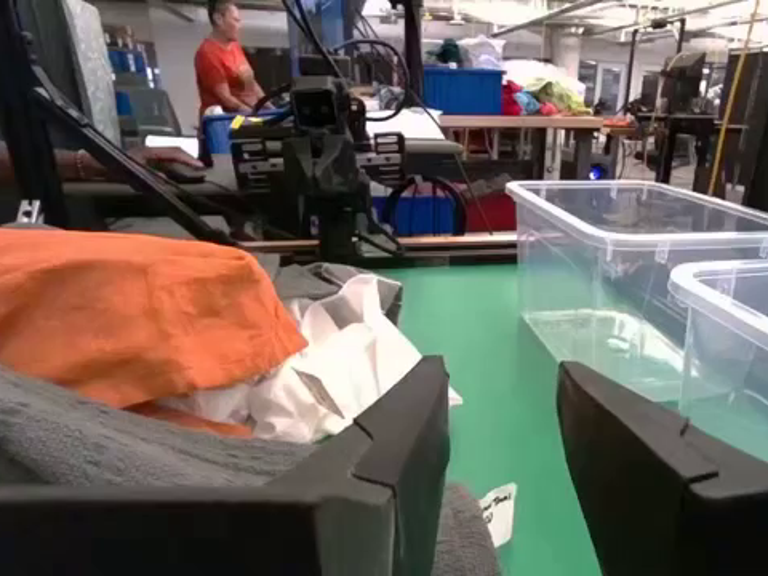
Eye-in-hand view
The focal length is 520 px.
do i go right to grab the orange towel at <141, 319>? No
What's the distance from my viewpoint to the orange towel at <141, 319>, in cm? Approx. 26.0 centimeters
